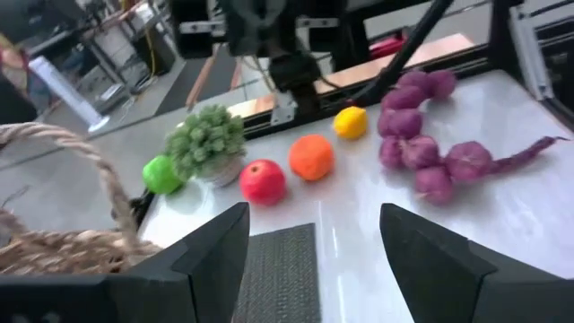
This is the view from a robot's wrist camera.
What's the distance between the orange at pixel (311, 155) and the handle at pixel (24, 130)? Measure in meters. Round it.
0.34 meters

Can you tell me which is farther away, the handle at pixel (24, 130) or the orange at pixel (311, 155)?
The orange

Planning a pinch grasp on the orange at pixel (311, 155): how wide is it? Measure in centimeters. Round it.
7 centimeters

